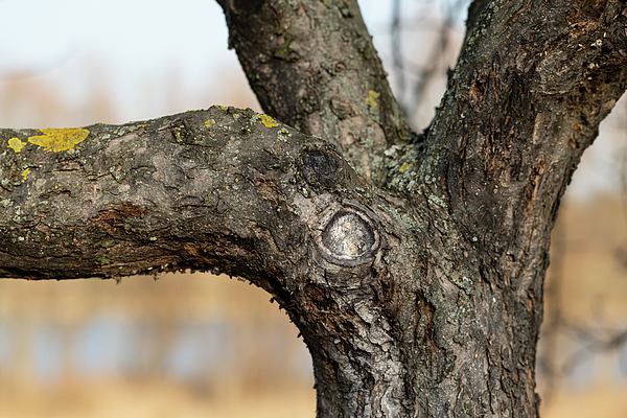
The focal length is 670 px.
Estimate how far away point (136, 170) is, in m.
0.440
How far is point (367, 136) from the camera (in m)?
0.556
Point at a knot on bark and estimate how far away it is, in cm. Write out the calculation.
Pixel: (347, 236)
Endpoints: (317, 228), (379, 247)
Apparent size = √((379 - 317)² + (247 - 228)²) = 65 px
Actual size ≈ 4.4 cm
Distance = focal length × actual size / apparent size = 670 × 4.4 / 65 = 45.4 cm
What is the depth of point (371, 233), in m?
0.447
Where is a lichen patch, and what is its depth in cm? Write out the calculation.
Pixel: (60, 139)
Endpoints: (28, 141), (88, 134)
Apparent size = √((88 - 28)² + (141 - 134)²) = 60 px
Actual size ≈ 4.1 cm
Distance = focal length × actual size / apparent size = 670 × 4.1 / 60 = 45.8 cm
